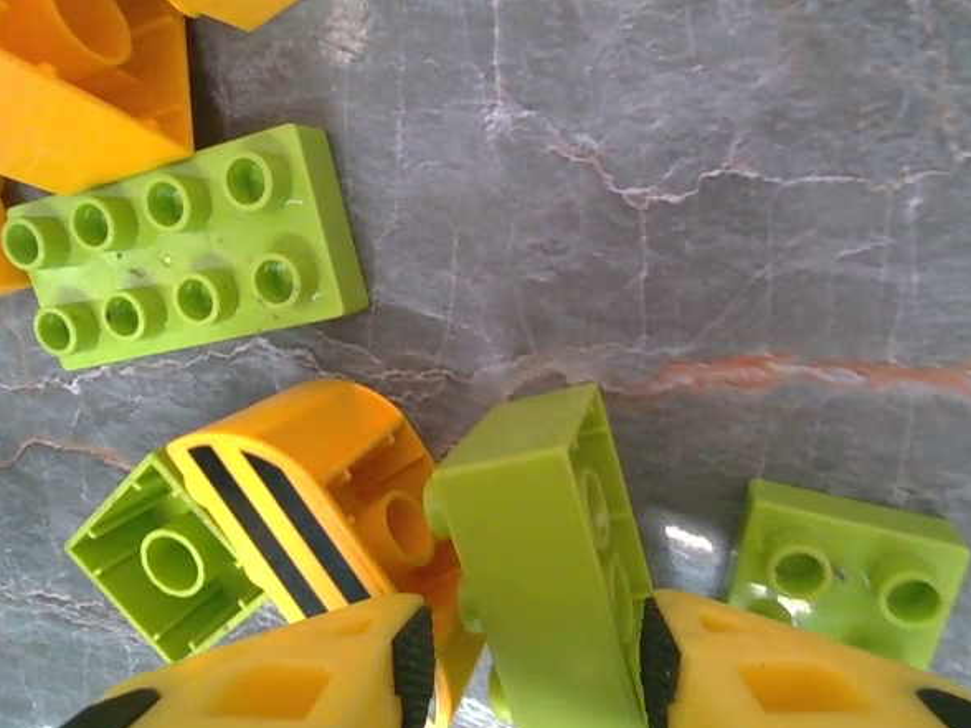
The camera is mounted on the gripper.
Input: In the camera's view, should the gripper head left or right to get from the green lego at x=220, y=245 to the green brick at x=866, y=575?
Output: Right
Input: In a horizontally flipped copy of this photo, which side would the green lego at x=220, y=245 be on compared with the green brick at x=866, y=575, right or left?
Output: Right
